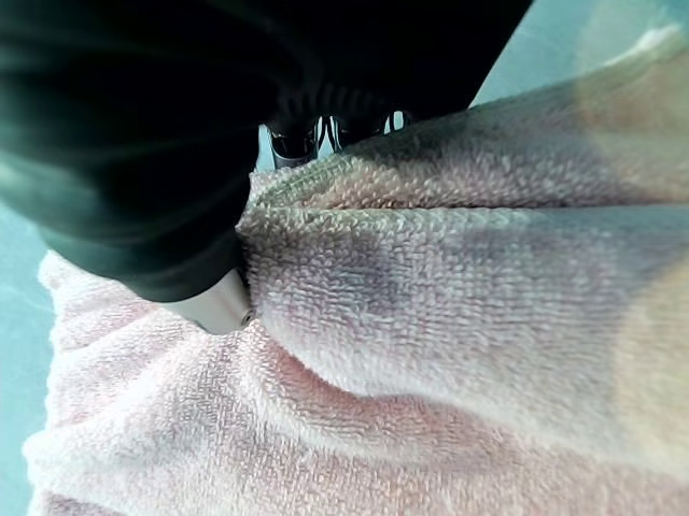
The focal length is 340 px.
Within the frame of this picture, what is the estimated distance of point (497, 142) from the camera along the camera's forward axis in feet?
0.286

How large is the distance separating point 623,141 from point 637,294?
37 mm

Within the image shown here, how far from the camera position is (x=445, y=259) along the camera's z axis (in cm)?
8.5

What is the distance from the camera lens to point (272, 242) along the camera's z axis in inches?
3.17

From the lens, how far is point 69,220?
0.045m

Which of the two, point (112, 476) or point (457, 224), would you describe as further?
point (112, 476)

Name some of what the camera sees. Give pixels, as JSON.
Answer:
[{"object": "towel", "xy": [452, 302]}]

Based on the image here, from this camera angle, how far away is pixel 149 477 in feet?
0.335

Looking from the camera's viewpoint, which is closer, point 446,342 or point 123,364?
point 446,342

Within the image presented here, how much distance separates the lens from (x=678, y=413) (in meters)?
0.086

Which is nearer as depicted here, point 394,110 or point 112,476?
point 394,110

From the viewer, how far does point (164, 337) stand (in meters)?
0.109

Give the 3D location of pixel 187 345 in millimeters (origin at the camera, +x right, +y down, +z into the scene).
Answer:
(-43, 22, 103)

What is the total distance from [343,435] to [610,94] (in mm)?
112

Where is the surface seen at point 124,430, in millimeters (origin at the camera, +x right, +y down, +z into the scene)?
(-61, 47, 103)

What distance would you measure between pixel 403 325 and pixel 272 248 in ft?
0.126

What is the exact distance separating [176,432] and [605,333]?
119 millimetres

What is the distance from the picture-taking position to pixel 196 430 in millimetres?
98
